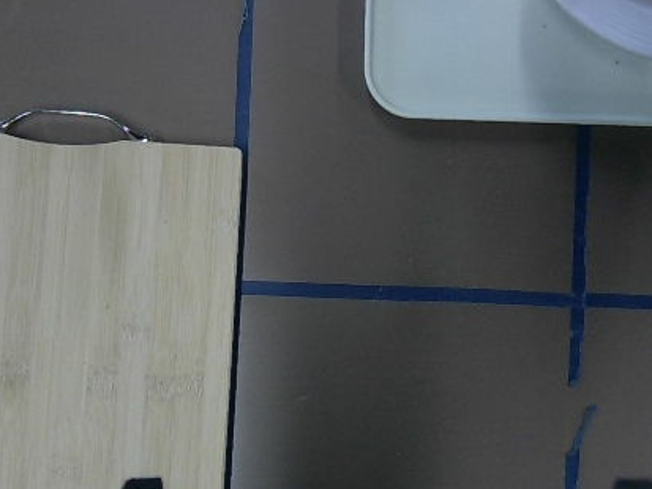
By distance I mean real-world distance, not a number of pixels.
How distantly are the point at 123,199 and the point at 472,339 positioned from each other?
0.258 meters

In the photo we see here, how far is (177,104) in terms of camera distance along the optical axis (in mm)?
507

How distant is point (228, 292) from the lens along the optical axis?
492mm

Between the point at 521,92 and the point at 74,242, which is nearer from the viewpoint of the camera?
the point at 74,242

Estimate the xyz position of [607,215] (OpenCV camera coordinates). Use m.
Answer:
(0.198, -0.021, 0.521)

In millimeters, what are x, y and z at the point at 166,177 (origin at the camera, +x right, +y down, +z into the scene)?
(-108, -45, 495)

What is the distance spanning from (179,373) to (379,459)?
150 mm

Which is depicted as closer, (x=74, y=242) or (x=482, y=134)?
(x=74, y=242)

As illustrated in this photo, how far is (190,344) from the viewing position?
489 millimetres

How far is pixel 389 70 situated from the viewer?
20.25 inches

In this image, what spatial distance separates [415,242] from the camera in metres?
0.512

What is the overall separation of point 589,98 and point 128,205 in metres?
0.330

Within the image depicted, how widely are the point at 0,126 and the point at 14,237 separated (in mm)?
78

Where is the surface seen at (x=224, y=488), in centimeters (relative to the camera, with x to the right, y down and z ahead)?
(-6.9, 16.6, 49.4)

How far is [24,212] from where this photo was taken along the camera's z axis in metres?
0.487

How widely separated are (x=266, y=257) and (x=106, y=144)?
0.133 metres

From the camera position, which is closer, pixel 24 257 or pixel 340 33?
pixel 24 257

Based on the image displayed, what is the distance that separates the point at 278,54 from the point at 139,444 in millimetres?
283

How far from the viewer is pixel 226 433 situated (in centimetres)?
48.9

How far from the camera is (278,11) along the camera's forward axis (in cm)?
51.5

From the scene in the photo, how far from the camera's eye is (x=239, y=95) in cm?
51.0
